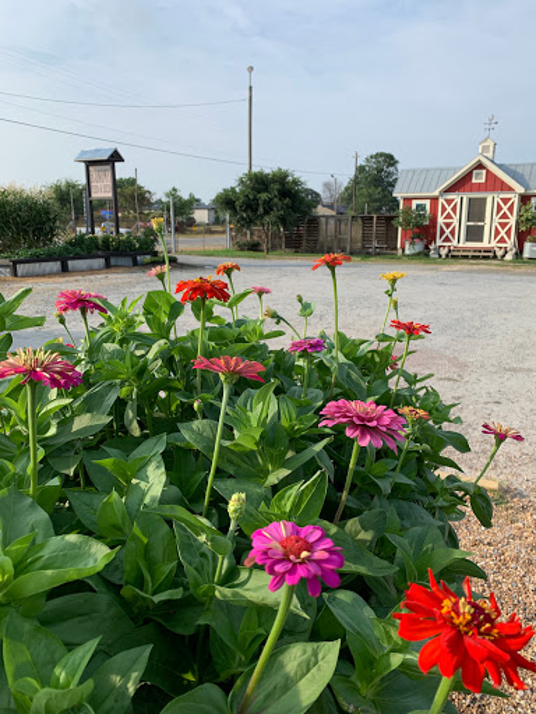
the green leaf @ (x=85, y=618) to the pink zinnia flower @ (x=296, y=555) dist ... 20.5 cm
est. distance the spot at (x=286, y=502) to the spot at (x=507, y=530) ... 47.6 cm
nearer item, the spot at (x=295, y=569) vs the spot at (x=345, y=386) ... The spot at (x=295, y=569)
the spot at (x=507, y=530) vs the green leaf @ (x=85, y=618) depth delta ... 37.2 cm
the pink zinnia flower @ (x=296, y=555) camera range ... 73.8 cm
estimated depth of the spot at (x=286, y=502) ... 78.5 cm
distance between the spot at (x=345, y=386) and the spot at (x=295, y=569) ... 23.0 cm
